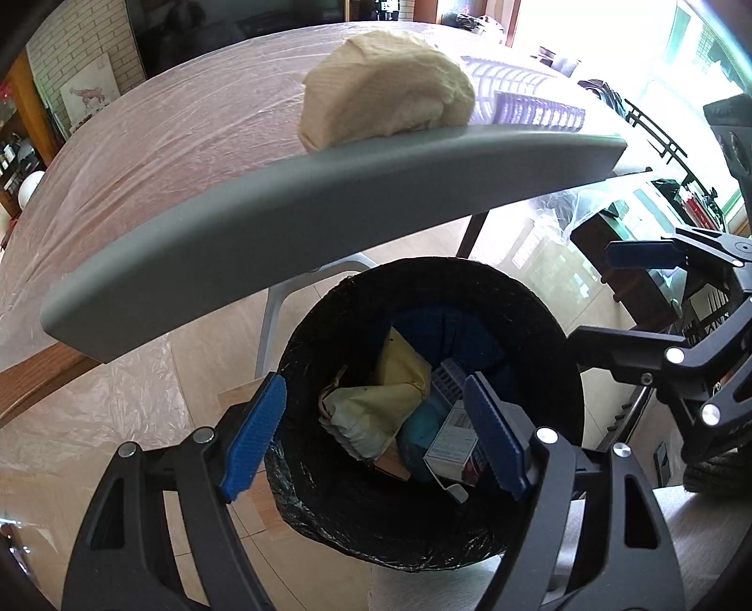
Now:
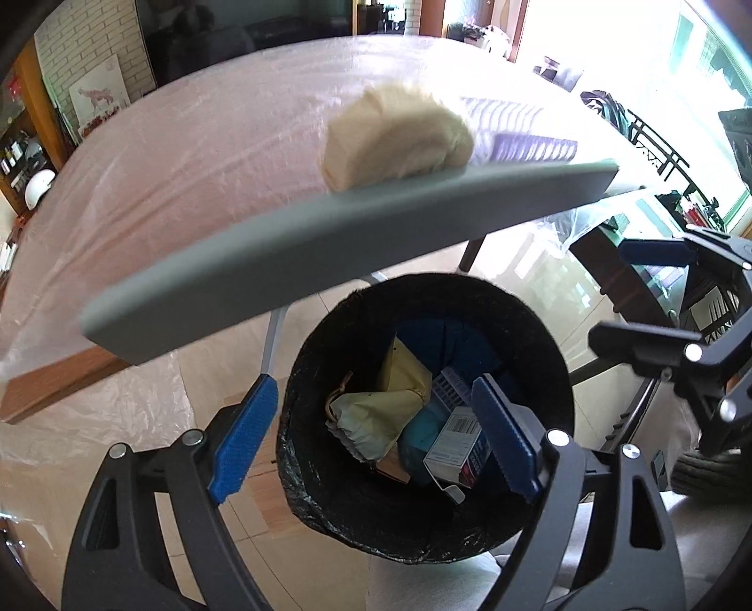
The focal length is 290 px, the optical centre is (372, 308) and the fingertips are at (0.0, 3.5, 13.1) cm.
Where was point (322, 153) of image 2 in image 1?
[301, 115]
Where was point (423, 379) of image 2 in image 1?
[422, 371]
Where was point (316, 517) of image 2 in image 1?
[308, 524]
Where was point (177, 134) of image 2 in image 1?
[157, 119]
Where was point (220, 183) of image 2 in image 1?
[194, 161]
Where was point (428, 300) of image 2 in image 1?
[426, 286]
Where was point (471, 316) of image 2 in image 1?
[470, 305]
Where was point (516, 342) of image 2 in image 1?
[520, 331]
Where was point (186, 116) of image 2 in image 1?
[168, 102]
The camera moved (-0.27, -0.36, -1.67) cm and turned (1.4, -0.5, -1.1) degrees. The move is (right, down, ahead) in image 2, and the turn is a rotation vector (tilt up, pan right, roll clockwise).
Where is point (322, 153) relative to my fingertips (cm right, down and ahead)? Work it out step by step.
Same point in image 1: (301, 115)
Lens distortion: too large to triangulate
Depth by eye: about 12.7 cm
Right of the camera: about -2.5 cm
Down from the camera: about -7.7 cm
Offset = (right, down, depth) - fingertips = (-2.5, -7.7, 12.7) - (0.0, 3.5, 13.1) = (-2.5, -11.2, -0.4) cm
Would closing now pinch that exact spot? no
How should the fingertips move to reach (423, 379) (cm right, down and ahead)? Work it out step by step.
Same point in image 1: (422, 371)
Lens distortion: small
With the camera's turn undone = (422, 371) rotated by (-1.4, 0.5, 1.1) degrees = (424, 380)
Disparity in x = 424 - 423 = 1 px, too small to triangulate
Depth by eye: about 25.9 cm
Right of the camera: about 4.7 cm
Down from the camera: about 6.5 cm
Offset = (right, down, depth) - fingertips = (4.7, 6.5, 25.9) - (0.0, 3.5, 13.1) = (4.7, 3.0, 12.8) cm
Would closing now pinch that exact spot? no
